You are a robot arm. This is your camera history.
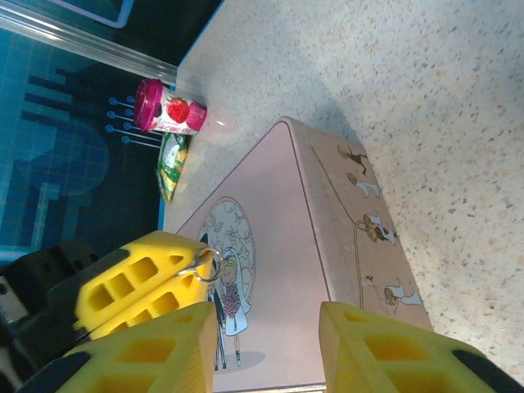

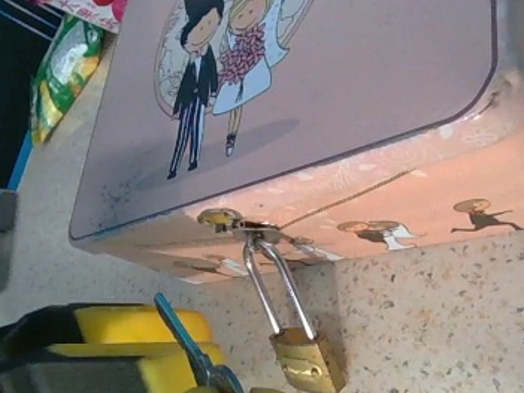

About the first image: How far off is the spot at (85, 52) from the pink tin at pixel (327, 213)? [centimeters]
Close to 80.8 cm.
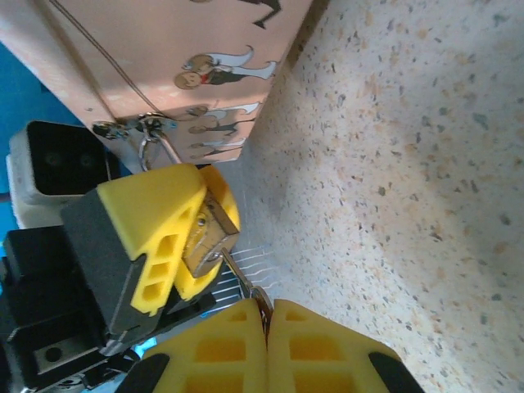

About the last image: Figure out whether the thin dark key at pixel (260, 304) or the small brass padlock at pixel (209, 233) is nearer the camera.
It's the thin dark key.
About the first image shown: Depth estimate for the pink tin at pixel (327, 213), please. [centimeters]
It's about 20.1 cm away.
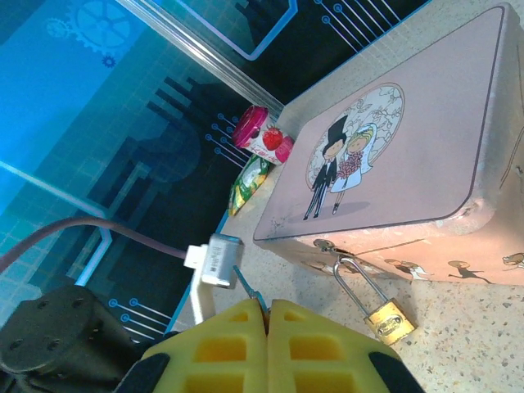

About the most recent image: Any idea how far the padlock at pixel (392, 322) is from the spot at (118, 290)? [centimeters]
About 64.7 cm apart.
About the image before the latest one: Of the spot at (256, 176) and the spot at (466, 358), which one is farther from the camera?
It's the spot at (256, 176).
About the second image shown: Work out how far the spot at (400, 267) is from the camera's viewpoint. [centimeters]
I'd estimate 25.7 cm.
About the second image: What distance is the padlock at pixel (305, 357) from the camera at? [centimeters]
The padlock at pixel (305, 357) sits about 25.2 cm away.
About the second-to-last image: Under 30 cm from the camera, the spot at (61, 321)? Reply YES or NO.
YES
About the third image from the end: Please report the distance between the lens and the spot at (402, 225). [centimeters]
It's 22.7 cm away.
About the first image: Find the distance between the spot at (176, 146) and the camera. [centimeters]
The depth is 63.5 cm.
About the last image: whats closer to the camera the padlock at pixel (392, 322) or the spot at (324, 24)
The padlock at pixel (392, 322), by the look of it.
